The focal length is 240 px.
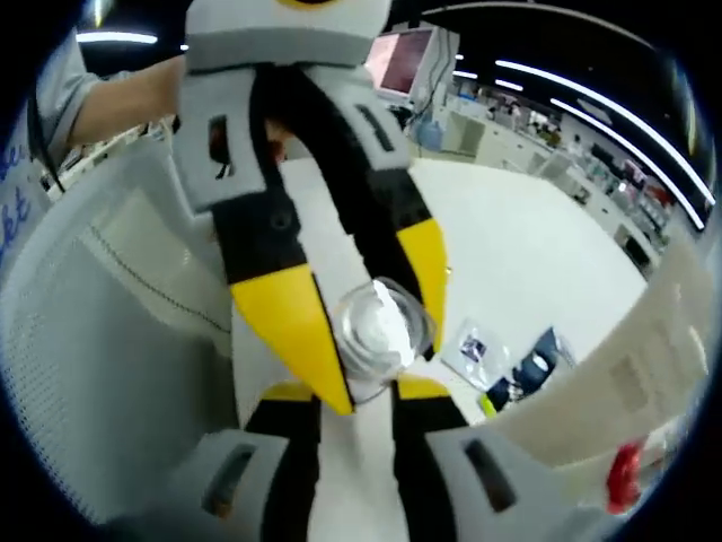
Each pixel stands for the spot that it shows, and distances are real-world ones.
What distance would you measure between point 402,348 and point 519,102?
579.0 centimetres

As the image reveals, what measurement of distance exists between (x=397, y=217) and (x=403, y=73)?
62.1 centimetres

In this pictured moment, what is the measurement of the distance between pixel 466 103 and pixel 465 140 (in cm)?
67.5

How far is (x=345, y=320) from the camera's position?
7.3 centimetres

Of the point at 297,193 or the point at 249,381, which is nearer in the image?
the point at 249,381

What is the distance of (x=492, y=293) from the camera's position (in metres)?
0.245

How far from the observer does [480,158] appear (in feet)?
8.078

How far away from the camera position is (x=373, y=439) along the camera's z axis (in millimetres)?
135

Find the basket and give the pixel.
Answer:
(108, 339)

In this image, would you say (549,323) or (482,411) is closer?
(482,411)

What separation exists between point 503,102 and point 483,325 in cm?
562.7

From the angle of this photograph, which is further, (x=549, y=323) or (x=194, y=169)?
(x=549, y=323)

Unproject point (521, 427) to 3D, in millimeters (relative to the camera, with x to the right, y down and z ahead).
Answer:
(77, 75, 73)

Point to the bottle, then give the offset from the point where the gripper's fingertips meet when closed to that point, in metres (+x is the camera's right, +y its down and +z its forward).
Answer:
(378, 325), offset (-0.005, -0.038, -0.056)

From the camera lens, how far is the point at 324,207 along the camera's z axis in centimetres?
33.4

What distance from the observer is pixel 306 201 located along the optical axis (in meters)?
0.342

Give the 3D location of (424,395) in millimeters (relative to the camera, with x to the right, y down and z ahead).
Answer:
(27, 51, 83)

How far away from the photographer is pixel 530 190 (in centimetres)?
56.9

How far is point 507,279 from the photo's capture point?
0.264 meters
